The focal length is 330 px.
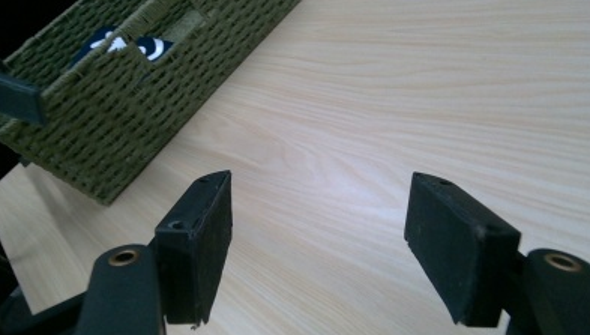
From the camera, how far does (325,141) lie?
286 millimetres

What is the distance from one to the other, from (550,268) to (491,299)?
0.01m

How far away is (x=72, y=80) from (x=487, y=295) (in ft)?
1.17

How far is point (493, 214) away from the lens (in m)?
0.07

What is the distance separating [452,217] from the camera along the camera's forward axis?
0.08 m

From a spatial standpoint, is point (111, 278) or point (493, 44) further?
point (493, 44)

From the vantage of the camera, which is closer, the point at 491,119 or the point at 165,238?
the point at 165,238

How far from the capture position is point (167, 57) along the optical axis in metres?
0.35

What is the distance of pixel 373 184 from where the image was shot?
9.54 inches

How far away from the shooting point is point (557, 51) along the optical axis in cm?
24.6

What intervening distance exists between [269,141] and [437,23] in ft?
0.66

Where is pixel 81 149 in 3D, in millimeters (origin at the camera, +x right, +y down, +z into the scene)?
(-214, -18, 320)

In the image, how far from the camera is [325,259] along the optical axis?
222 millimetres

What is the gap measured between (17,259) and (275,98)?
353 mm

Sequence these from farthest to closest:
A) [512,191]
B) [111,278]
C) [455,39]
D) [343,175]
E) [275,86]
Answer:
[275,86]
[455,39]
[343,175]
[512,191]
[111,278]

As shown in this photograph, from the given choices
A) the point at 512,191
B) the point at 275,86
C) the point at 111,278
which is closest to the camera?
the point at 111,278

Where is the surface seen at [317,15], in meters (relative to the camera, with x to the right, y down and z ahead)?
(0.029, -0.196, 0.422)

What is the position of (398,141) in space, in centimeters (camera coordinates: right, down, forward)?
(8.0, -2.0, 25.5)

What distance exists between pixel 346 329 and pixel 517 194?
0.13m

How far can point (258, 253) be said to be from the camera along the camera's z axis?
246mm

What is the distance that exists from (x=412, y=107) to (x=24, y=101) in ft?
0.89

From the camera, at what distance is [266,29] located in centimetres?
43.8

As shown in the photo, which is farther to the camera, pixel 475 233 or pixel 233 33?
pixel 233 33
